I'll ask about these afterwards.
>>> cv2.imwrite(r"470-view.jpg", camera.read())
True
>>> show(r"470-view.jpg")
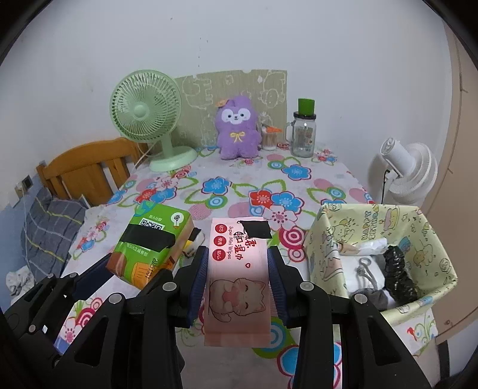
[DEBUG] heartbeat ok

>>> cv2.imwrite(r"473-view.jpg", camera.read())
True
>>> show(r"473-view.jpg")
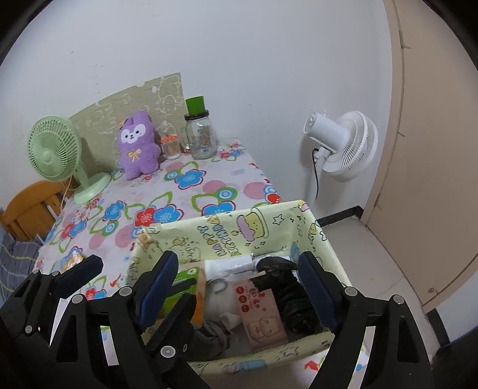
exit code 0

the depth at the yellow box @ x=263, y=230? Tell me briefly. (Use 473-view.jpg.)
Close to 0.212 meters.
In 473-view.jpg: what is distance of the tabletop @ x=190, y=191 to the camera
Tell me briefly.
About 0.417 meters from the camera.
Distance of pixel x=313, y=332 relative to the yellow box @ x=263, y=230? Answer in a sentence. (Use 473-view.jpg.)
The distance is about 0.128 meters.
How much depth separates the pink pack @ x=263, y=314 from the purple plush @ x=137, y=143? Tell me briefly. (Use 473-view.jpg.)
About 0.313 meters.
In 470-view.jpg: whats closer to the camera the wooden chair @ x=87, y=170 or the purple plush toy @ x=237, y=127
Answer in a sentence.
Pretty sure it's the purple plush toy.
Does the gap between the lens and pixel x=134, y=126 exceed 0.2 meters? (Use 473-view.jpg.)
yes
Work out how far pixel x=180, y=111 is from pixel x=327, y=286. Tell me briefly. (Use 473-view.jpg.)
Somewhere around 0.653 meters.
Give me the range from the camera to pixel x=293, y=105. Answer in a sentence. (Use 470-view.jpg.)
It's roughly 0.582 meters from the lens.
